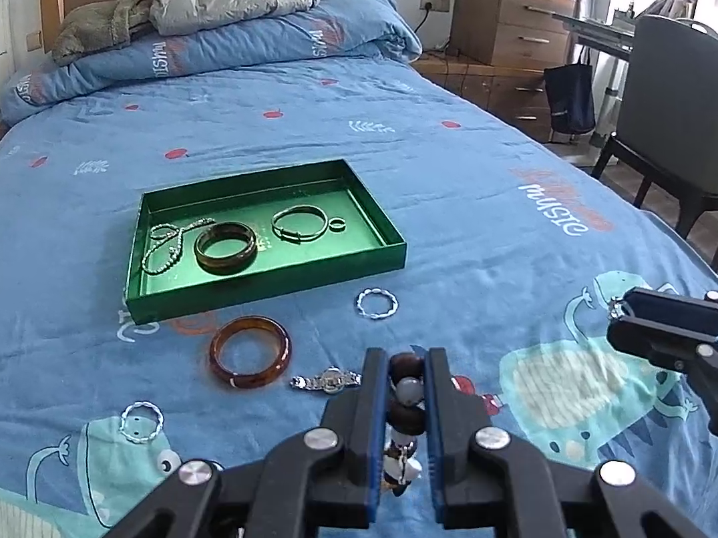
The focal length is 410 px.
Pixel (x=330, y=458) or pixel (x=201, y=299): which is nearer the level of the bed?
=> pixel (x=201, y=299)
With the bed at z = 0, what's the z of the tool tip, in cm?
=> 18.6
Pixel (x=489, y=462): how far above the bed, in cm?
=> 22.0
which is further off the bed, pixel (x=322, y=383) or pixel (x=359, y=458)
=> pixel (x=359, y=458)
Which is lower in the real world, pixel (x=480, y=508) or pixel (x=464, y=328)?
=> pixel (x=464, y=328)
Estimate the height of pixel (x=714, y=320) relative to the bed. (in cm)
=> 18.6
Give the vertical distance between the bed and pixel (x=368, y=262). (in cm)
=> 2.1
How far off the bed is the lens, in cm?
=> 29.2
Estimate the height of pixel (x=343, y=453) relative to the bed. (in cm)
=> 21.6
